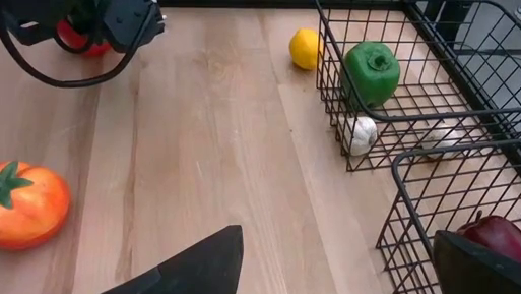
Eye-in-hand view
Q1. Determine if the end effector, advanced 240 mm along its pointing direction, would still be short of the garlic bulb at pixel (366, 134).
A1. yes

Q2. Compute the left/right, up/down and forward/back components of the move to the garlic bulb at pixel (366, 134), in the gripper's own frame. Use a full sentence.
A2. In the end effector's own frame, reaching the garlic bulb at pixel (366, 134) takes a move of 57 mm right, 29 mm down and 302 mm forward.

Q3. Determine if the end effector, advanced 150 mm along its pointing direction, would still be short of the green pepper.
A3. yes

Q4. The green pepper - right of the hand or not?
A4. yes

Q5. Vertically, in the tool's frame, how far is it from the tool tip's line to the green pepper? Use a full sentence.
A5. In tool coordinates, the vertical delta from the gripper's pointing axis to the green pepper is 56 mm up.

